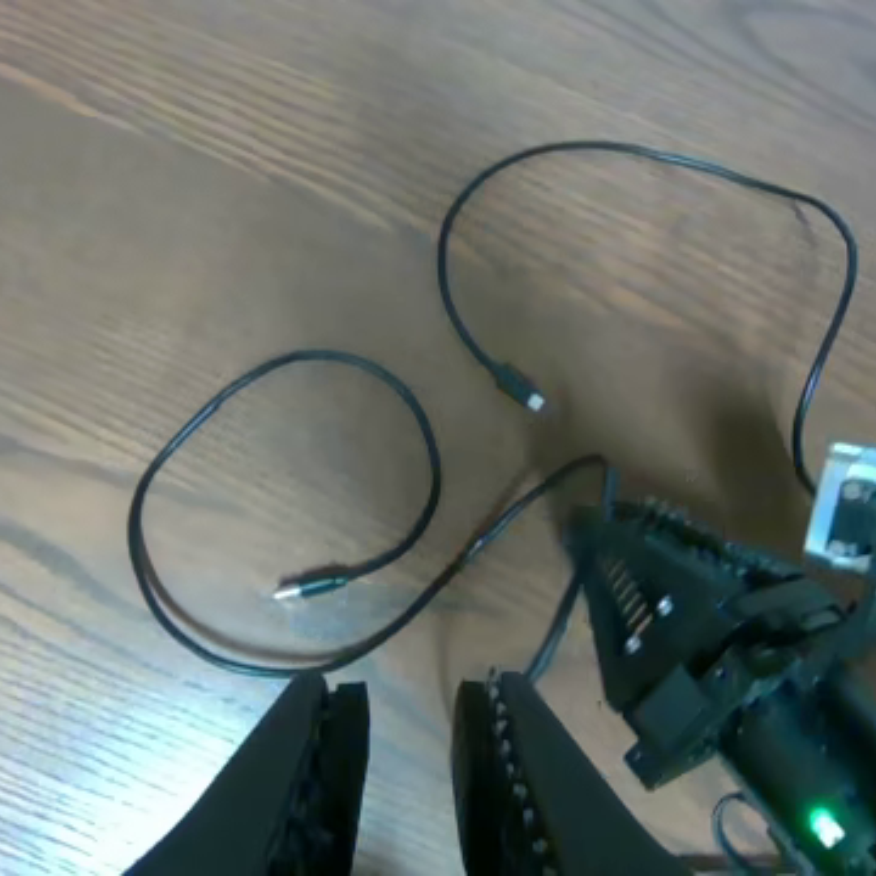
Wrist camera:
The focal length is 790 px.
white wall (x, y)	no white wall in view
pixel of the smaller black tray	can't see any smaller black tray
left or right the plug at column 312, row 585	left
